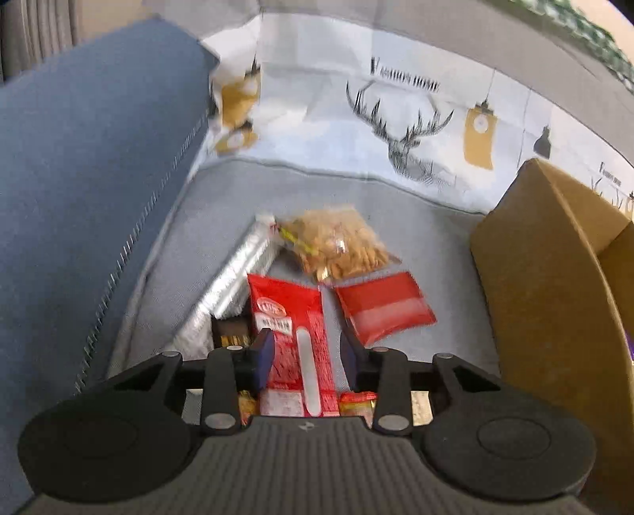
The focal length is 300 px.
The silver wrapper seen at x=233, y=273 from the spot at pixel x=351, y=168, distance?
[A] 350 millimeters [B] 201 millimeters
[B]
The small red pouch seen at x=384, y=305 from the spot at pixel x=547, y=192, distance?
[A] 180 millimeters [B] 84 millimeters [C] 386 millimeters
[A]
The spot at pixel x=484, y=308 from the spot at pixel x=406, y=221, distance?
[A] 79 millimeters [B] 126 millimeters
[B]
